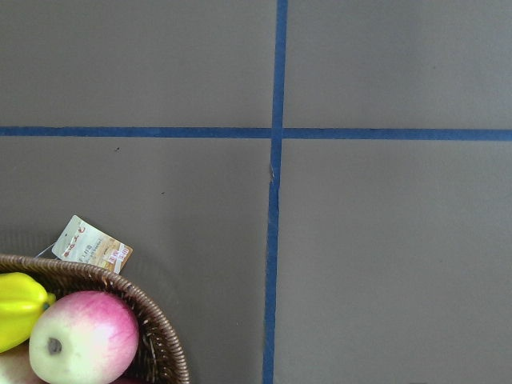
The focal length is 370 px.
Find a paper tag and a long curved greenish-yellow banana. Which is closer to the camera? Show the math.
Paper tag: at (82, 243), depth ~ 36.3 cm
Long curved greenish-yellow banana: at (26, 299), depth ~ 32.3 cm
Compare the depths: 32.3 < 36.3
Closer to the camera: long curved greenish-yellow banana
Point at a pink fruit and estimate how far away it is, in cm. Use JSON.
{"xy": [84, 339], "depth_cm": 28.6}
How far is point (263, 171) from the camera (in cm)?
34.7
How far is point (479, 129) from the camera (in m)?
0.318
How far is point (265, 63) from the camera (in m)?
0.348
